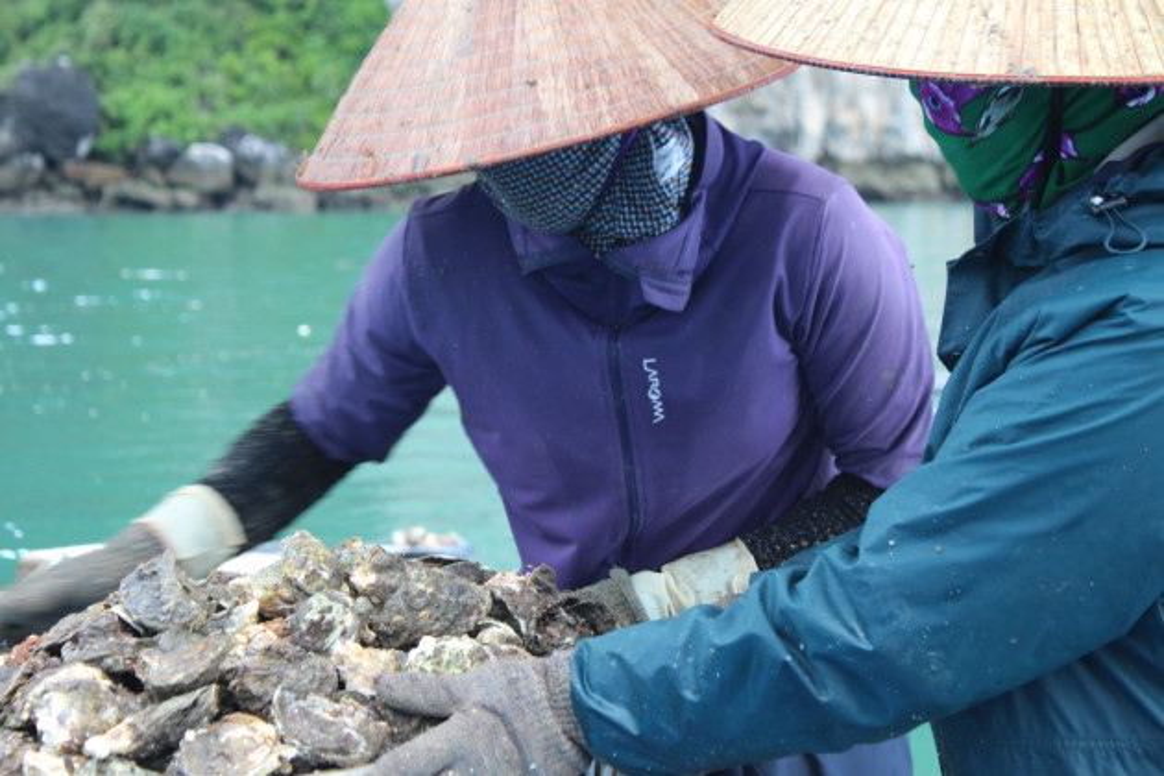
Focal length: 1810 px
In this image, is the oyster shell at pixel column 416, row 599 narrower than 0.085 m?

yes

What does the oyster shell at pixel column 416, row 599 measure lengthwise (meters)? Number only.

0.10

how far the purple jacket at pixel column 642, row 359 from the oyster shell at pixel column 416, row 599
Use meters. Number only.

0.27

